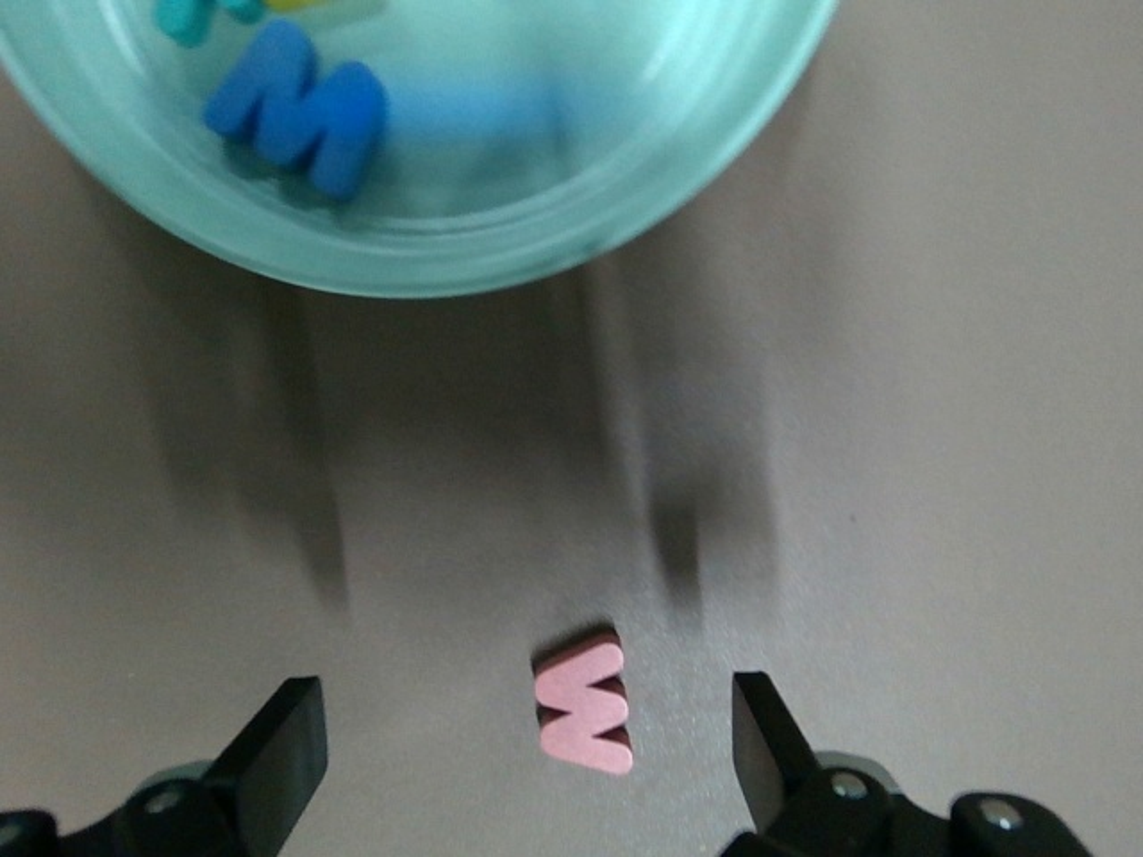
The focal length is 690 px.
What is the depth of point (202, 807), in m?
0.101
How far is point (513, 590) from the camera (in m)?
0.185
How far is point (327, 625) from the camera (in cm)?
18.6
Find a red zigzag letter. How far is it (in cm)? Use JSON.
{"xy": [584, 736], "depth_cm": 18.1}
